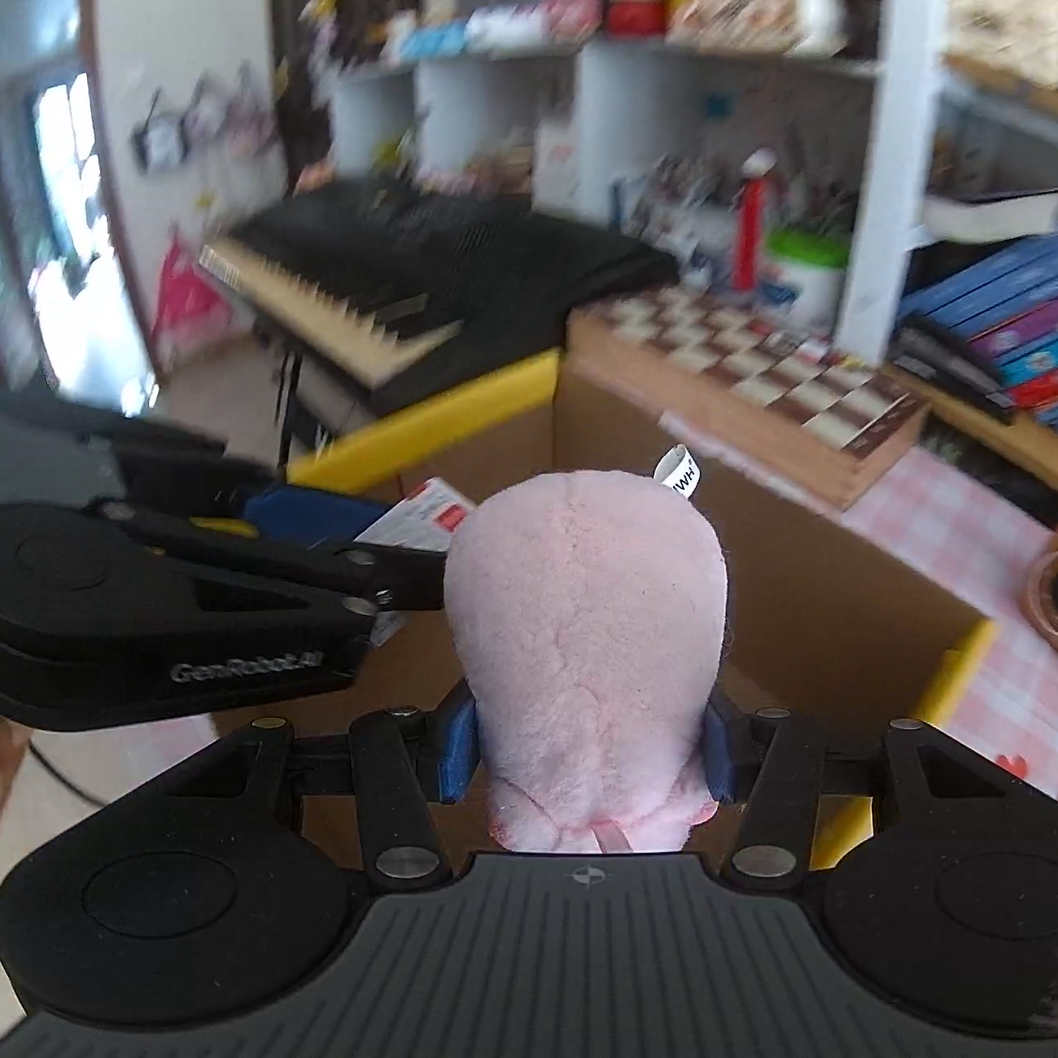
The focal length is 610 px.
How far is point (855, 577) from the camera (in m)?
0.215
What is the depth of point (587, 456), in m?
0.313
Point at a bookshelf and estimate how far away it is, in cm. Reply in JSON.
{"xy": [1025, 442], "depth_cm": 41.1}
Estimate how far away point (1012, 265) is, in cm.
39.1
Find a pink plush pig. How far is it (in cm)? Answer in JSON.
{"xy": [587, 585], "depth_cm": 11.6}
